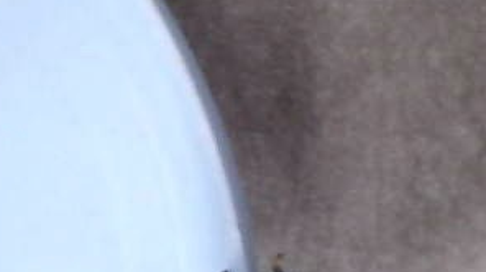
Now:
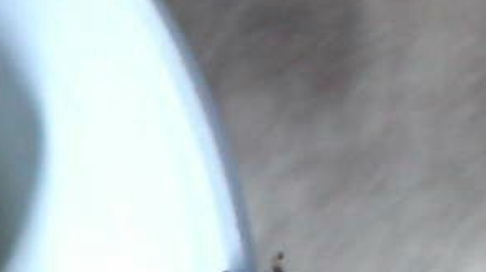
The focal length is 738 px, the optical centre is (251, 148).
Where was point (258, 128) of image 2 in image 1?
hidden
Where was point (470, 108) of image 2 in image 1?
[394, 253]
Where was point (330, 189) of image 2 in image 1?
out of view
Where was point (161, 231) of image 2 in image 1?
out of view
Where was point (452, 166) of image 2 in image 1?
out of view
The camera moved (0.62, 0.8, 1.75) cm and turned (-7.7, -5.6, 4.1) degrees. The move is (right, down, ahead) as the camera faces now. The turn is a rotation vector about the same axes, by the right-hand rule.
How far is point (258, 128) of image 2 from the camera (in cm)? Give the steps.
Match in image 1: hidden, so can't triangulate
Depth ≈ 21.8 cm
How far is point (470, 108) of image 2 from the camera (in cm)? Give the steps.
Match in image 1: (394, 253)
Lens distortion: small
With the camera's turn undone = (394, 253) rotated by (7.7, 5.6, -4.1) degrees = (473, 141)
Parallax in y = 141 - 108 = 33 px
Pixels from centre = 141 - 148 = -7 px
Depth = (focal length × move down - pixels from centre × move ahead) / parallax = (738 × 0.8 - (-7) × 1.75) / 33 = (590.4 - (-12.25)) / 33 = 602.65 / 33 = 18.3 cm
